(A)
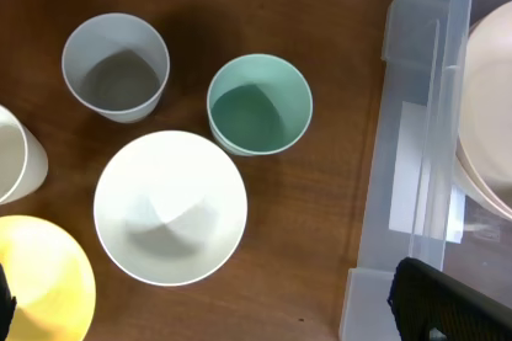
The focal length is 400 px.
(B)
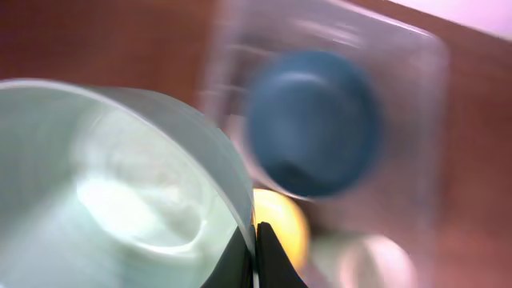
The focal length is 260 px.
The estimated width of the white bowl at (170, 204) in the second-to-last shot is 4.8 inches.
